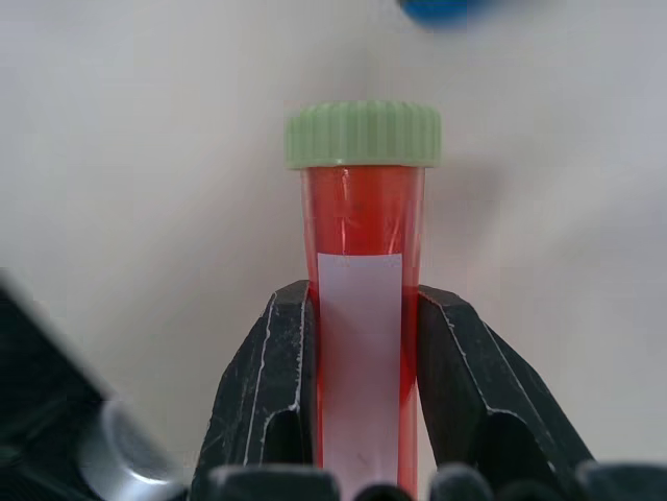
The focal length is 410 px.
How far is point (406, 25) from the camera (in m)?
0.134
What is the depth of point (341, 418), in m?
0.089
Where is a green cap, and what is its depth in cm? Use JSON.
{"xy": [346, 133], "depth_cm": 7.5}
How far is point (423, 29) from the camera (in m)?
0.133
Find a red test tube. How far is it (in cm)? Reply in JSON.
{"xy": [362, 153], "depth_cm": 7.6}
